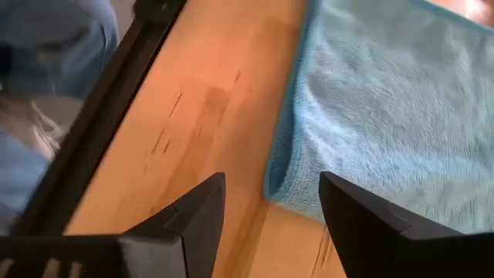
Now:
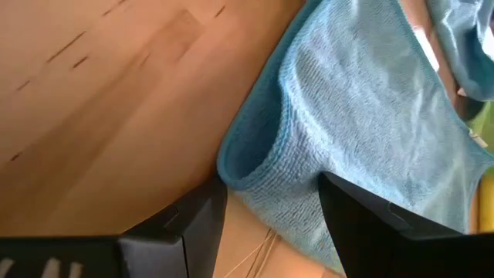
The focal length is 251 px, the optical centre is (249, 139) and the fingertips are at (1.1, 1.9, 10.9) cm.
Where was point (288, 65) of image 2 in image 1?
[300, 90]
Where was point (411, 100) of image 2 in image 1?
[452, 63]
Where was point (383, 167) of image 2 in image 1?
[435, 141]
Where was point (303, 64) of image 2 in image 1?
[314, 83]
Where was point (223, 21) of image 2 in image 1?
[242, 81]
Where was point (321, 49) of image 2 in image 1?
[328, 64]
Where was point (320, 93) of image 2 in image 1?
[339, 100]
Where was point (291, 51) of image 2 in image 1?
[300, 78]
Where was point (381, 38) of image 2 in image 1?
[393, 22]
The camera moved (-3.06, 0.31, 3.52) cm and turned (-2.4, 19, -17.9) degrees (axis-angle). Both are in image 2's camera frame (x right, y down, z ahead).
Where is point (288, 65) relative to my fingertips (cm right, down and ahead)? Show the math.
Same point in image 1: (300, 90)
Lens distortion: small
Corrected for the turn = (300, 90) rotated by (2.4, -19, 17.9) degrees = (231, 85)
Parallax in x = 231 - 288 = -57 px
Pixels from centre = 231 - 249 = -18 px
Depth = (focal length · move right - pixels from centre · move ahead) / parallax = (251 · (-3.06) - (-18) · 3.52) / (-57) = (-768.06 - (-63.36)) / (-57) = -704.7 / (-57) = 12.4 cm
Right of the camera = (x - centre x) · depth / focal length = (288 - 249) · 12.4 / 251 = 1.9 cm
Down from the camera = (y - centre y) · depth / focal length = (65 - 139) · 12.4 / 251 = -3.7 cm
Offset = (right, down, depth) - fingertips = (1.9, -3.7, 12.4) - (1.1, 1.9, 10.9) = (0.8, -5.6, 1.5) cm
Would closing now pinch that exact spot? no
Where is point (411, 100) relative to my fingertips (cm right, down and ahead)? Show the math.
Same point in image 1: (452, 63)
Lens distortion: small
Corrected for the turn = (452, 63) rotated by (2.4, -19, 17.9) degrees = (354, 110)
Parallax in x = 354 - 411 = -57 px
Pixels from centre = 354 - 249 = 105 px
Depth = (focal length · move right - pixels from centre · move ahead) / parallax = (251 · (-3.06) - 105 · 3.52) / (-57) = (-768.06 - 369.6) / (-57) = -1137.66 / (-57) = 20.0 cm
Right of the camera ≈ 13.1 cm
Down from the camera ≈ -3.2 cm
Offset = (right, down, depth) - fingertips = (13.1, -3.2, 20.0) - (1.1, 1.9, 10.9) = (12.0, -5.1, 9.1) cm
Would closing now pinch that exact spot? no
